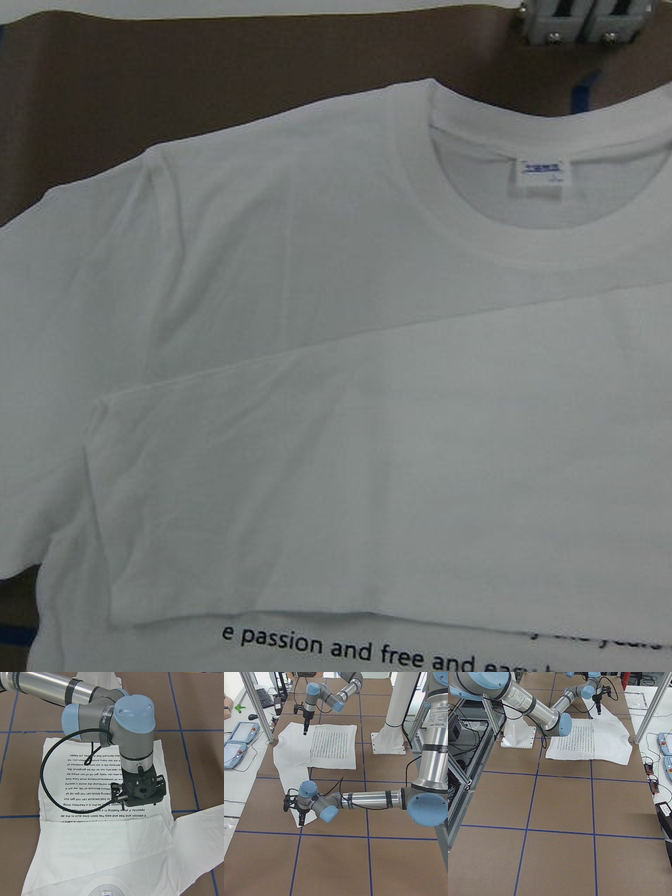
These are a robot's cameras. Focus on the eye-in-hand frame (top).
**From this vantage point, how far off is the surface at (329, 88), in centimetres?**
~41.8 centimetres

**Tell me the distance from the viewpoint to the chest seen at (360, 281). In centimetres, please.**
~38.1 centimetres

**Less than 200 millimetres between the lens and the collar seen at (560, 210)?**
no

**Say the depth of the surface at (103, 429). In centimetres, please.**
~36.7 centimetres

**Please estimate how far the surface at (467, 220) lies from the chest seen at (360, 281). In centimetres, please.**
~7.2 centimetres

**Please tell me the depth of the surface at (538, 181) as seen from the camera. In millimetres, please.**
~389 millimetres

